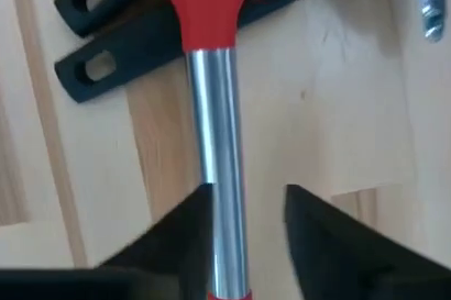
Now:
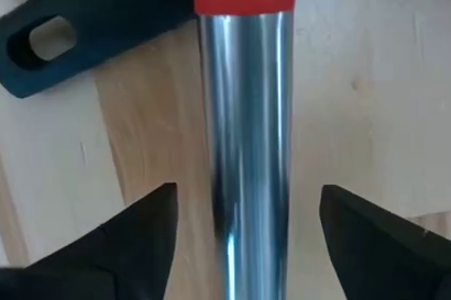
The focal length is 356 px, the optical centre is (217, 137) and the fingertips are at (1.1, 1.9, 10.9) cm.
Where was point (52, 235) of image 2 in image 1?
[94, 209]
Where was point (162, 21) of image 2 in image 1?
[169, 54]
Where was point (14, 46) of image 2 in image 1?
[78, 70]
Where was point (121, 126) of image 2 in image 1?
[142, 126]
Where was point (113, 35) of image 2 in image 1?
[139, 63]
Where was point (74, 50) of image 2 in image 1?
[114, 73]
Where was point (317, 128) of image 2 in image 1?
[279, 125]
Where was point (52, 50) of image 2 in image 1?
[100, 73]
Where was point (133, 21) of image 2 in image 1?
[151, 54]
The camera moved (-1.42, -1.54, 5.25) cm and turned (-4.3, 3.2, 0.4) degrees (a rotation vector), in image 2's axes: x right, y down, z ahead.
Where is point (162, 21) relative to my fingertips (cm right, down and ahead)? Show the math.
Same point in image 1: (169, 54)
Lens distortion: small
Corrected for the turn = (169, 54) rotated by (4.3, -3.2, -0.4) degrees = (147, 25)
Shift in x = 147 − 162 = -15 px
Pixels from centre = 147 − 217 = -70 px
Depth = (focal length × move right − pixels from centre × move ahead) / shift = (356 × (-1.42) − (-70) × 5.25) / (-15) = (-505.52 − (-367.5)) / (-15) = -138.02 / (-15) = 9.2 cm
Right of the camera = (x − centre x) × depth / focal length = (162 − 217) × 9.2 / 356 = -1.4 cm
Down from the camera = (y − centre y) × depth / focal length = (21 − 137) × 9.2 / 356 = -3.0 cm
From the fingertips = (right, down, depth) − fingertips = (-1.4, -3.0, 9.2) − (1.1, 1.9, 10.9) = (-2.5, -4.9, -1.7) cm
Is that point where the fingertips would close? no
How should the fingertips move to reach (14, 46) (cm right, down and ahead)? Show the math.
Same point in image 1: (78, 70)
Lens distortion: small
Corrected for the turn = (78, 70) rotated by (4.3, -3.2, -0.4) degrees = (51, 41)
Shift in x = 51 − 14 = 37 px
Pixels from centre = 51 − 217 = -166 px
Depth = (focal length × move right − pixels from centre × move ahead) / shift = (356 × (-1.42) − (-166) × 5.25) / 37 = (-505.52 − (-871.5)) / 37 = 365.98 / 37 = 9.9 cm
Right of the camera = (x − centre x) × depth / focal length = (14 − 217) × 9.9 / 356 = -5.6 cm
Down from the camera = (y − centre y) × depth / focal length = (46 − 137) × 9.9 / 356 = -2.5 cm
From the fingertips = (right, down, depth) − fingertips = (-5.6, -2.5, 9.9) − (1.1, 1.9, 10.9) = (-6.7, -4.4, -1.0) cm
Is that point where the fingertips would close? no
